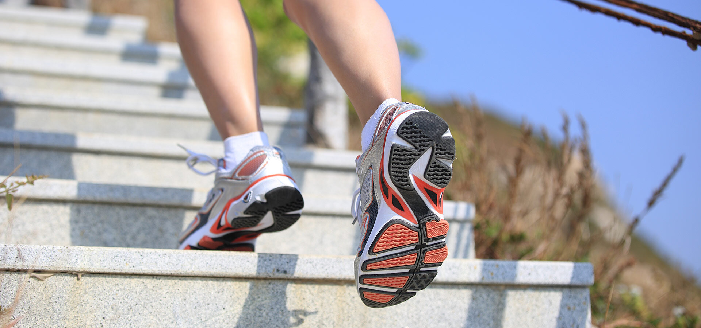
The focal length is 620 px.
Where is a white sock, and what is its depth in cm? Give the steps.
Location: (374, 123)
Endpoints: (361, 145), (390, 98)
Size in the image = √((390 − 361)² + (145 − 98)²) = 55 px
Real size ≈ 6.5 cm
Depth = focal length × real size / size in the image = 620 × 6.5 / 55 = 73.3 cm
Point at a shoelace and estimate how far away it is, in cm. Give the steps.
Location: (200, 159)
Endpoints: (177, 145), (218, 169)
Size in the image = √((218 − 177)² + (169 − 145)²) = 48 px
Real size ≈ 7.2 cm
Depth = focal length × real size / size in the image = 620 × 7.2 / 48 = 93.0 cm
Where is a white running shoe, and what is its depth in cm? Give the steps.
Location: (402, 205)
Endpoints: (388, 305), (415, 105)
Size in the image = √((415 − 388)² + (305 − 105)²) = 202 px
Real size ≈ 22.2 cm
Depth = focal length × real size / size in the image = 620 × 22.2 / 202 = 68.1 cm
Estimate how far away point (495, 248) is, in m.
1.36
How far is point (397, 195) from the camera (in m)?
0.69
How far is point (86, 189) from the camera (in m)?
0.97
